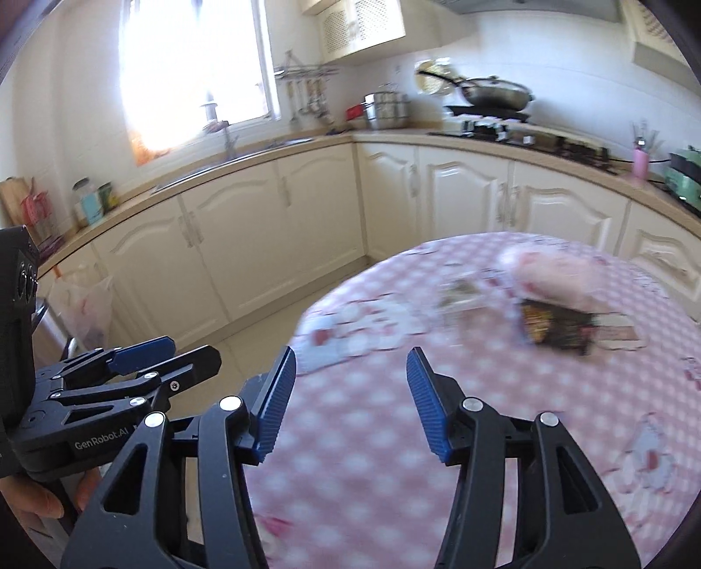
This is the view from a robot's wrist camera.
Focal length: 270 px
Guess how far the round table located at (394, 438) is from the lens.
That's 15.6 centimetres.

i need the depth for the surface at (255, 306)
Maybe 130.0 centimetres.

By what amount is the wok located at (495, 94) deeper than the pale pink bag located at (552, 274)?
Estimated 53.5 centimetres.

